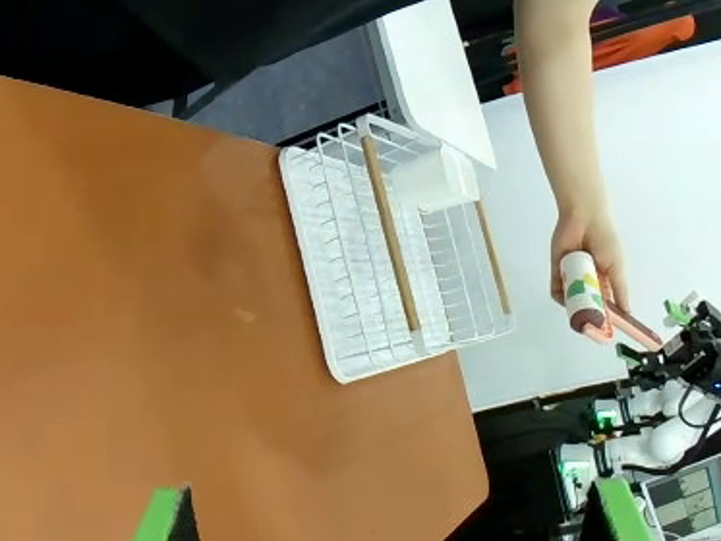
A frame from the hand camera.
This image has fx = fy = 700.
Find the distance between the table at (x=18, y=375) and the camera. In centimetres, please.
Roughly 44.3 cm from the viewpoint.
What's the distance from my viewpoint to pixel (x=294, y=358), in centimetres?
It's 76.5 cm away.
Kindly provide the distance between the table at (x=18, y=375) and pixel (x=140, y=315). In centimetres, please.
That's roughly 14.2 cm.
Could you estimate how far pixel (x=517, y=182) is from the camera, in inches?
88.6 in or so.
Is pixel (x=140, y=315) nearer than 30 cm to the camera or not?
Nope
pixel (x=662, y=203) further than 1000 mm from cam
Yep
